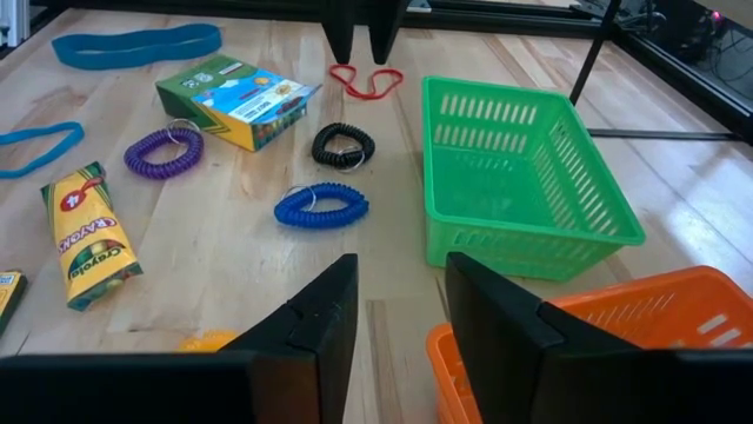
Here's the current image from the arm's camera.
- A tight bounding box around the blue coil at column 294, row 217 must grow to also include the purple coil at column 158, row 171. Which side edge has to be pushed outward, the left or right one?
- Left
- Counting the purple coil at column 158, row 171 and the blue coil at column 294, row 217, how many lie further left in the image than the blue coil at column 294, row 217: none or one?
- One
